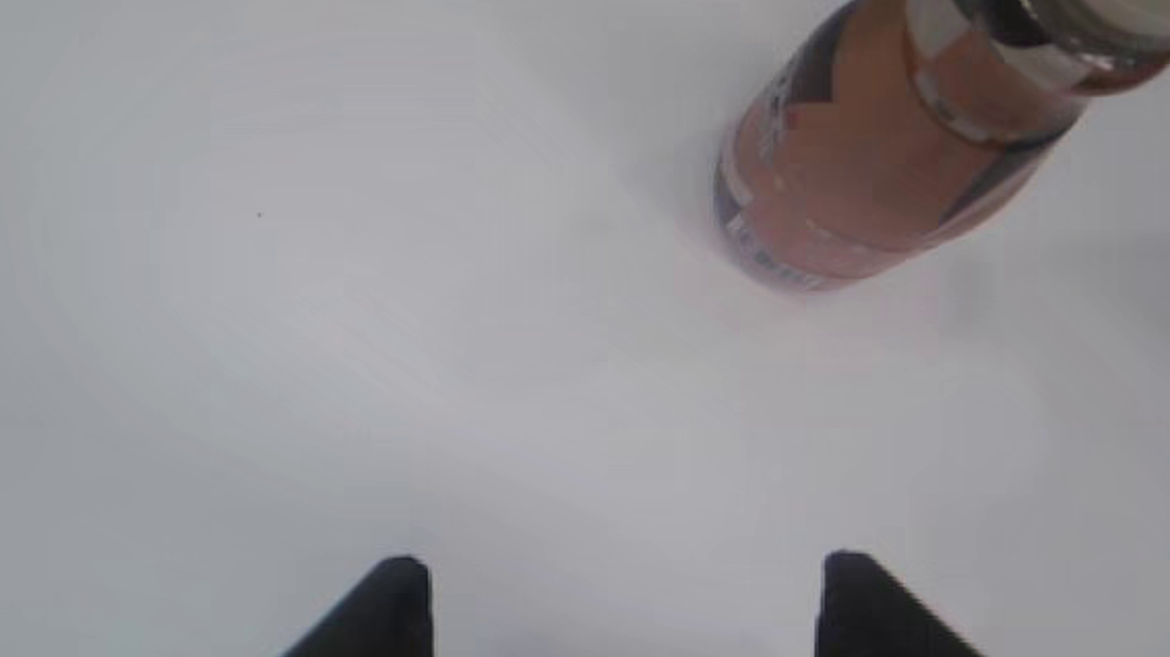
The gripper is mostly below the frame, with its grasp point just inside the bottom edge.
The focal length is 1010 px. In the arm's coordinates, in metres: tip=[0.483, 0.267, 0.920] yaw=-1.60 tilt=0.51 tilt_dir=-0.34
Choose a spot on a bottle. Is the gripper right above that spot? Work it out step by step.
Bottle: pixel (927, 100)
Going straight down, the gripper lands at: (521, 544)
Offset right in the image: about 0.063 m
Offset up in the image: about 0.086 m
Image right, in the arm's axes = (cos(yaw), sin(yaw)) = (cos(-1.60), sin(-1.60)) = (-0.029, -1.000)
Image up, in the arm's axes = (-sin(yaw), cos(yaw)) = (1.000, -0.029)
Move = offset right * image right + offset up * image up = 0.063 * (-0.029, -1.000) + 0.086 * (1.000, -0.029) = (0.084, -0.065) m
Target = tip + move = (0.483, 0.267) + (0.084, -0.065) = (0.567, 0.202) m
Length of the move = sqrt(0.084^2 + (-0.065)^2) = 0.106 m
Lined up (within 0.02 m)? 0.106 >= 0.02, so no
